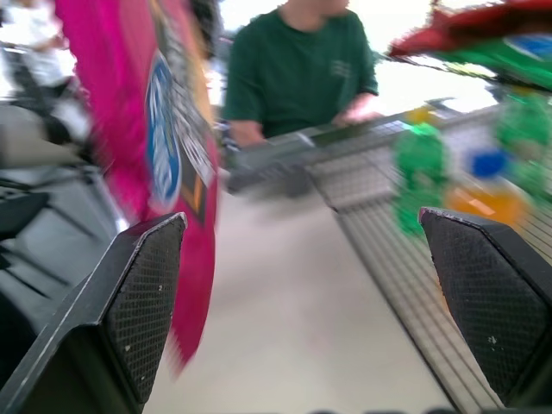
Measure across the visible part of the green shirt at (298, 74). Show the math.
Real size ~ 40.0 cm
Edge pixels: (228, 73), (373, 76)
Apparent size = sqrt((373 - 228)**2 + (76 - 73)**2) = 145 px
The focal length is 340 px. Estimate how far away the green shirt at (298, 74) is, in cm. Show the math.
Depth = focal length * real size / apparent size = 340 * 40.0 / 145 = 93.8 cm
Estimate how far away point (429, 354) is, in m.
0.29
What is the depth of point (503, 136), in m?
0.39
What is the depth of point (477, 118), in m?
0.58
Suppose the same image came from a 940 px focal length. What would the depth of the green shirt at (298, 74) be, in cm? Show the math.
Depth = focal length * real size / apparent size = 940 * 40.0 / 145 = 259.3 cm
